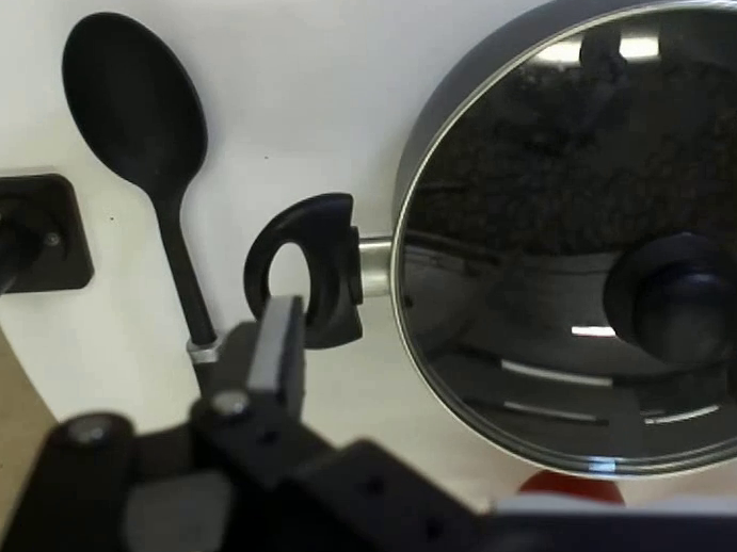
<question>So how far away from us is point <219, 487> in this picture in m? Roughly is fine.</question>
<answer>0.11 m.</answer>
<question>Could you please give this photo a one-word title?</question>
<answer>Cookware</answer>
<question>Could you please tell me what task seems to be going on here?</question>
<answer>A gripper appears to be positioned near a pot and a spoon, perhaps to handle one of them, though the exact task isn't clear.</answer>
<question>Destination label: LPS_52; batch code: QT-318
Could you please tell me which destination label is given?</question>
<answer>The destination label is LPS_52.</answer>
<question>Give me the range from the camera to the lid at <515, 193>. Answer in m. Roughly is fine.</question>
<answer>0.46 m.</answer>
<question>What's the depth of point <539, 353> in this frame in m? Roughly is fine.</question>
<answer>0.49 m.</answer>
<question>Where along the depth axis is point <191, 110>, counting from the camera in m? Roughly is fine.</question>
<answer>0.42 m.</answer>
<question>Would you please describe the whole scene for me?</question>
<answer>A large dark pot with a glass lid sits on a white surface, with a black spoon lying to its left. Parts of a dark gripper appear blurred in the foreground, and a bit of something red shows beneath the pot's edge.</answer>
